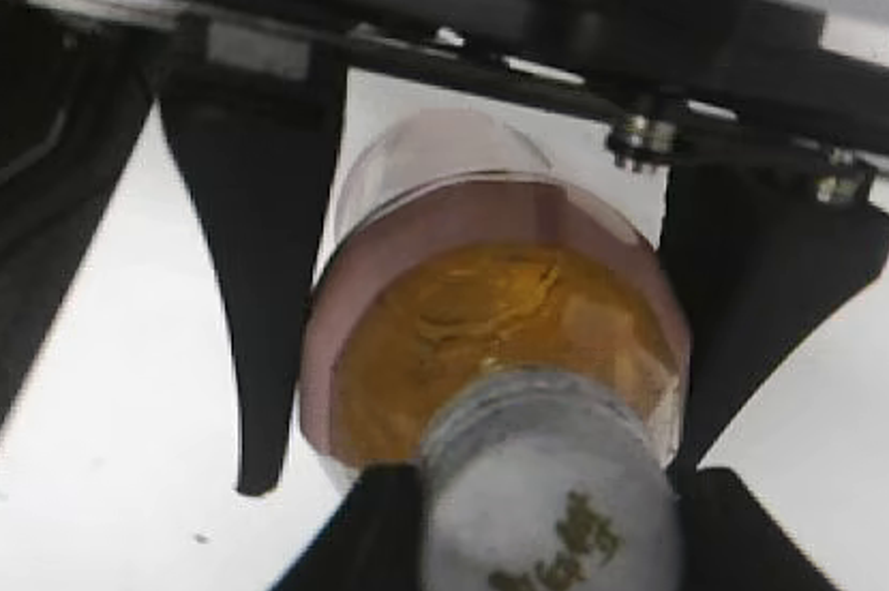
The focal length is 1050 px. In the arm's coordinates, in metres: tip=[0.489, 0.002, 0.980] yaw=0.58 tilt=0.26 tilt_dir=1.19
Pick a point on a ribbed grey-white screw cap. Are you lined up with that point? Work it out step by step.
Ribbed grey-white screw cap: pixel (551, 544)
Where the gripper would land: (552, 552)
Error right in the picture: about -0.002 m
Error up in the picture: about 0.006 m
Picture right, in the arm's axes = (cos(yaw), sin(yaw)) = (cos(0.58), sin(0.58)) = (0.836, 0.548)
Picture up, in the arm's axes = (-sin(yaw), cos(yaw)) = (-0.548, 0.836)
Move = error right * picture right + error up * picture up = -0.002 * (0.836, 0.548) + 0.006 * (-0.548, 0.836) = (-0.005, 0.004) m
Goal = tip + move = (0.489, 0.002) + (-0.005, 0.004) = (0.484, 0.006) m
Length of the move = sqrt((-0.005)^2 + 0.004^2) = 0.006 m
Lined up (within 0.02 m)? 0.006 < 0.02, so yes
